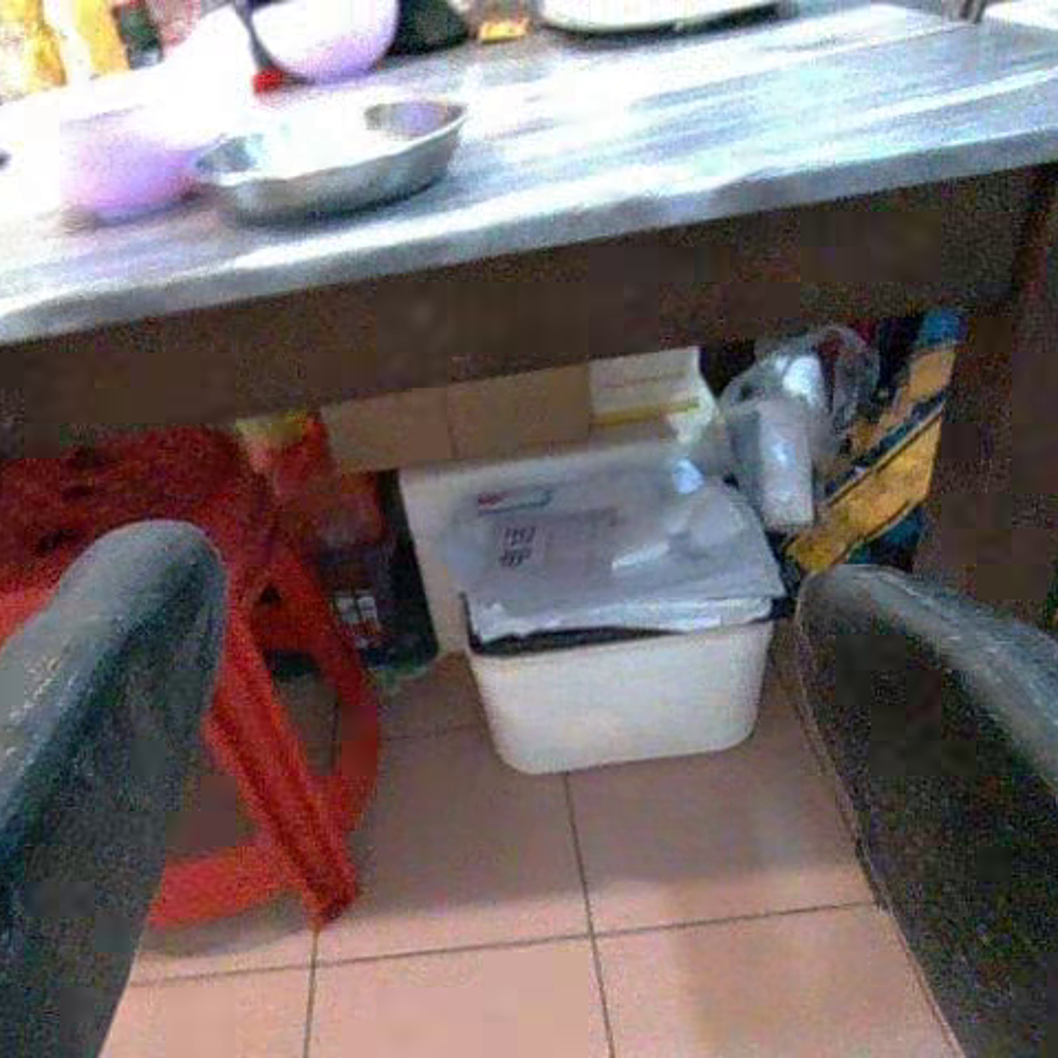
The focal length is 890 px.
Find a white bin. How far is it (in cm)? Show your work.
Pixel: (664, 695)
Edge pixels: (487, 714), (761, 686)
Size in pixels = sqrt((761 - 487)^2 + (714 - 686)^2) = 275 px
True size ≈ 29.8 cm
Distance from the camera = focal length * true size / size in pixels = 890 * 29.8 / 275 = 96.4 cm
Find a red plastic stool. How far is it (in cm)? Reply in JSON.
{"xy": [190, 474], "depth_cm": 79.7}
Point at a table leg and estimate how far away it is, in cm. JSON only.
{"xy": [1043, 358], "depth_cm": 50.0}
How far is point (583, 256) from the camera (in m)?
0.443
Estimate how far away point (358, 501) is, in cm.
108.4
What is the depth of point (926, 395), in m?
0.829
